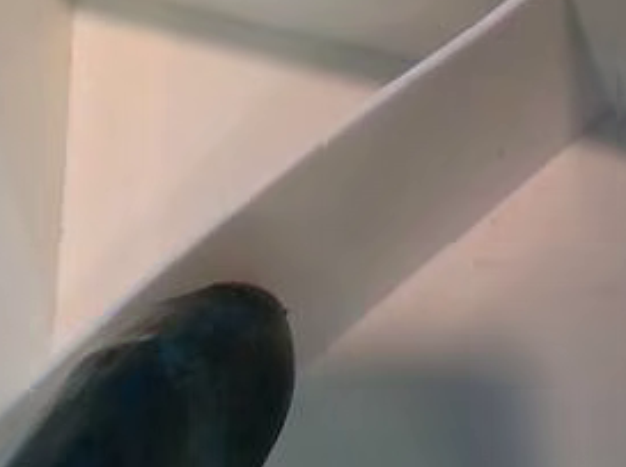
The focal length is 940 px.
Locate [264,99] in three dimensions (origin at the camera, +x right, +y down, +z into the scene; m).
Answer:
(-0.006, -0.019, 0.133)

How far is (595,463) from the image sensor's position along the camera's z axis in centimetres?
10.1

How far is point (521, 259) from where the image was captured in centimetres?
11.0

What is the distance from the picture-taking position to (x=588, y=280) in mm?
106

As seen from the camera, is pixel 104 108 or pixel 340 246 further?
pixel 104 108

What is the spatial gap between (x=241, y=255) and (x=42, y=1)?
0.222ft

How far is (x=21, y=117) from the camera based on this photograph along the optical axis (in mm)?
144

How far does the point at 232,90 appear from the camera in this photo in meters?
0.14

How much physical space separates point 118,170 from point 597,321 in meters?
0.07

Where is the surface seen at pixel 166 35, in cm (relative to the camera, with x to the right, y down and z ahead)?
(-2.1, -3.0, 14.4)

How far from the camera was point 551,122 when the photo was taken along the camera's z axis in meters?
0.11

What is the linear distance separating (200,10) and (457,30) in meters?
0.05

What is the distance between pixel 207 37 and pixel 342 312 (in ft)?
0.16

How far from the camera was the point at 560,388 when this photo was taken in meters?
0.10

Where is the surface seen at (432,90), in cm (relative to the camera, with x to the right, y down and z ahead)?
(1.3, -1.6, 10.0)

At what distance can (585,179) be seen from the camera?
11.1 centimetres

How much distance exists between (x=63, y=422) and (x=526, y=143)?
0.205 feet

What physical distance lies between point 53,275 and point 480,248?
0.06 metres

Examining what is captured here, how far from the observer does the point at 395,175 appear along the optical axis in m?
0.10
